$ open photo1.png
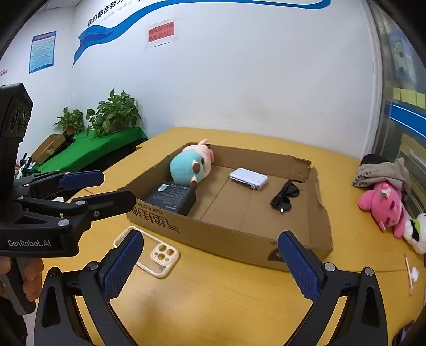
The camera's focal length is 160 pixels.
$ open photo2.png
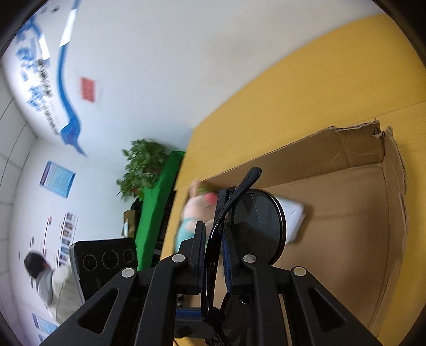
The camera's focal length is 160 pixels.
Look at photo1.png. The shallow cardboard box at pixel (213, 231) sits 0.254 meters from the camera.
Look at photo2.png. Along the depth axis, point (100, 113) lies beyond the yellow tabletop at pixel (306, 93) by 0.591 meters.
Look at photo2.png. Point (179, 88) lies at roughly 0.642 meters from the camera.
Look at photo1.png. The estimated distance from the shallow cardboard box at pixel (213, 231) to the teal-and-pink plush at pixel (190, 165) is 0.205 meters.
